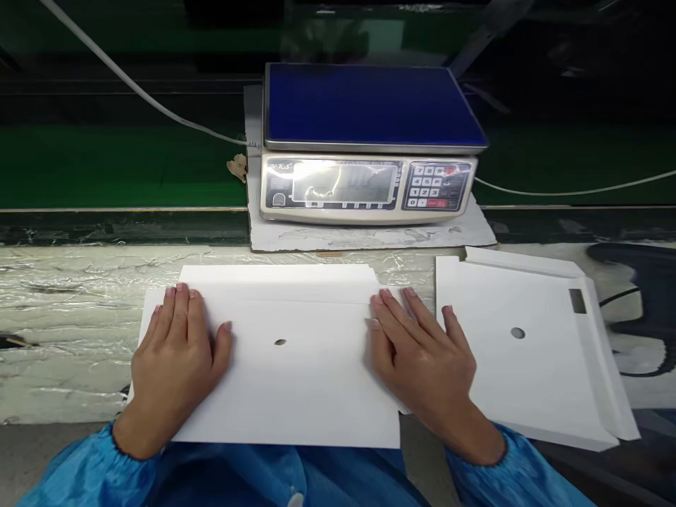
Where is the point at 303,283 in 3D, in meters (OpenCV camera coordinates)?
(-0.046, 0.054, 0.307)

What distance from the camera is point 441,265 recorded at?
43.3cm

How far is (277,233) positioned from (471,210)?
345 mm

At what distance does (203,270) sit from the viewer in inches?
10.29

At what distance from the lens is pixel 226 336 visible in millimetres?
238

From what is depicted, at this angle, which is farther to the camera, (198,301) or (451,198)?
(451,198)

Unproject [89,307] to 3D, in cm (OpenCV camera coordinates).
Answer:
(-35.2, 10.7, 22.3)

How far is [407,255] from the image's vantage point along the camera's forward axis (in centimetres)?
42.1

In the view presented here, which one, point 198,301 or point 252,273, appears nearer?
point 198,301

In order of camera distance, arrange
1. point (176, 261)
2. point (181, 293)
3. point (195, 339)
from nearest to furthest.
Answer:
point (195, 339)
point (181, 293)
point (176, 261)

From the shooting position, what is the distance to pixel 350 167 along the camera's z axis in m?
0.323

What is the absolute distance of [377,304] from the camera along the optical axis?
0.322 meters

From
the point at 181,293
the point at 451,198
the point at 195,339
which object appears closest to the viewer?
the point at 195,339

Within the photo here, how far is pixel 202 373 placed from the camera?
19.6 cm

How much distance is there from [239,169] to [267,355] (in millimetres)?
412

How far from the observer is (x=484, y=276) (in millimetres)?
449

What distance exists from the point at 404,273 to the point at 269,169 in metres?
0.297

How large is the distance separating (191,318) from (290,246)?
0.194 m

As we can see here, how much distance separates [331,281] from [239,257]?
0.145 m

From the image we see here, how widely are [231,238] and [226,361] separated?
22.6cm

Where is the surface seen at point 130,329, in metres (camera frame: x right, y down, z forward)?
(-0.285, 0.147, 0.239)

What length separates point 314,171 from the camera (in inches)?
12.06

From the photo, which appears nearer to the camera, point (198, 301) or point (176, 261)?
point (198, 301)
